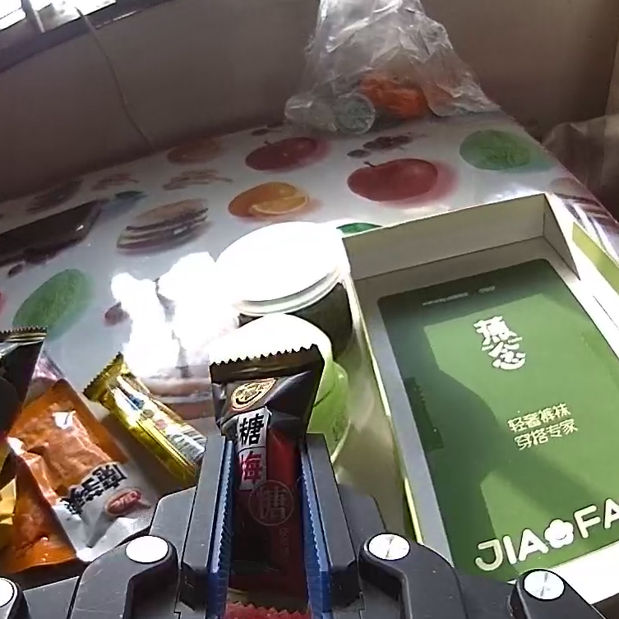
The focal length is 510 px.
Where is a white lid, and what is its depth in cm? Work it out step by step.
Location: (281, 265)
Edge pixels: (225, 286), (342, 247)
Apparent span = √((342 - 225)² + (286 - 247)²) = 123 px
Physical span ≈ 6.5 cm
Depth = focal length · physical span / apparent span = 510 · 6.5 / 123 = 27.0 cm
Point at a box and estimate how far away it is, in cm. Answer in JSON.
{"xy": [564, 436], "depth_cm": 20.1}
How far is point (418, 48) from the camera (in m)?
0.43
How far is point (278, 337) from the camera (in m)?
0.22
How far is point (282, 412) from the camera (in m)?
0.12
